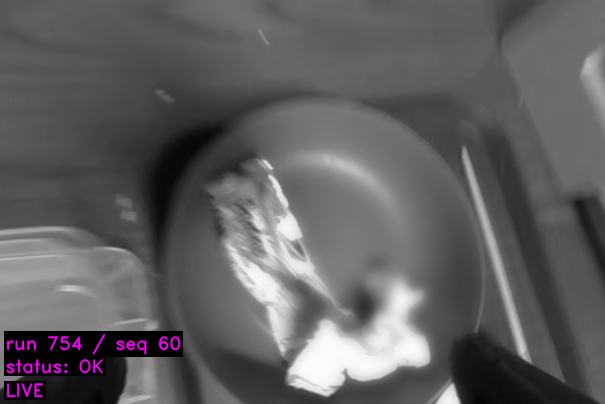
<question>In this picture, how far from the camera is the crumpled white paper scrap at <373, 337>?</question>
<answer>24.3 centimetres</answer>
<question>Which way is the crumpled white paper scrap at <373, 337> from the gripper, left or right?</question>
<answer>Right</answer>
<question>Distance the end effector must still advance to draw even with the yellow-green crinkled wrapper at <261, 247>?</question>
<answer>14.5 centimetres</answer>
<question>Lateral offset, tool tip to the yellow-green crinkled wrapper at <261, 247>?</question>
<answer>Left by 1.6 centimetres</answer>
